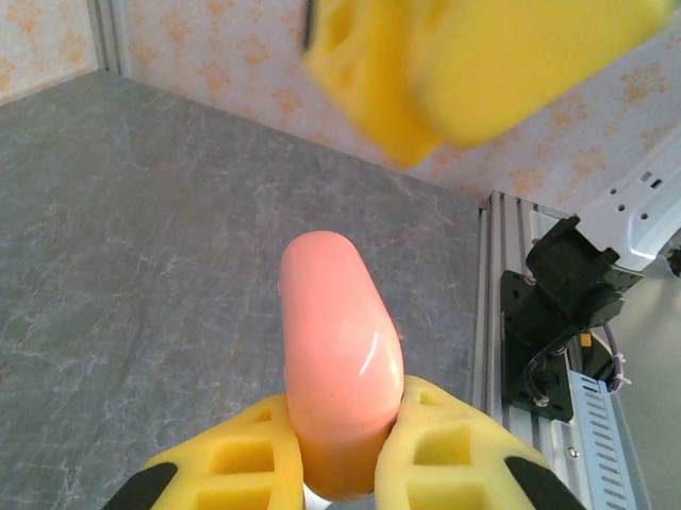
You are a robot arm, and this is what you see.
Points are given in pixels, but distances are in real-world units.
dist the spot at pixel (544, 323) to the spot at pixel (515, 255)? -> Around 183 mm
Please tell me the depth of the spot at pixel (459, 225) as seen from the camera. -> Around 617 mm
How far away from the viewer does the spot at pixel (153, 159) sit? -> Around 575 mm
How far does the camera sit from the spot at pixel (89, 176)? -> Around 522 mm
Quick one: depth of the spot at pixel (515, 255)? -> Around 593 mm
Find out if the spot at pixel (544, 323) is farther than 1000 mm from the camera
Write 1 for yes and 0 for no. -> 0
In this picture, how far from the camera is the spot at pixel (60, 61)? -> Around 677 mm
